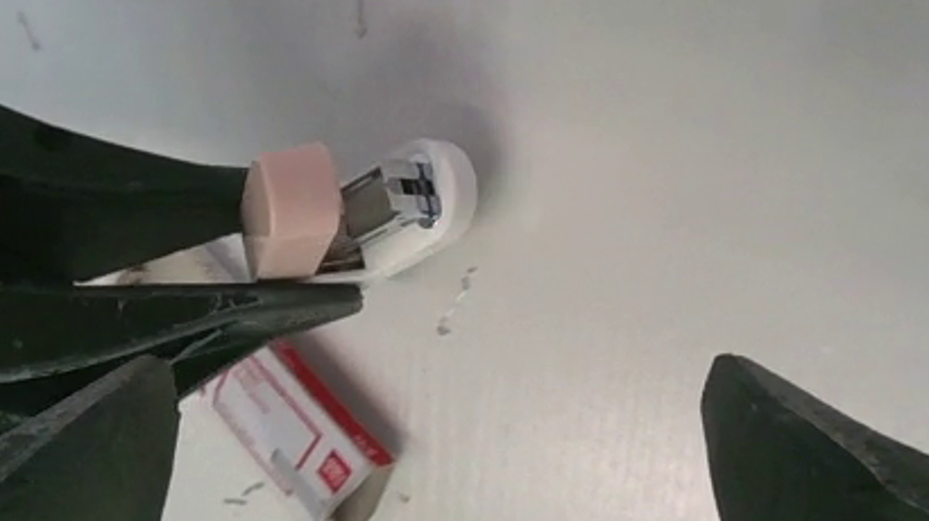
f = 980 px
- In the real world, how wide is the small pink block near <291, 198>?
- 2.3cm
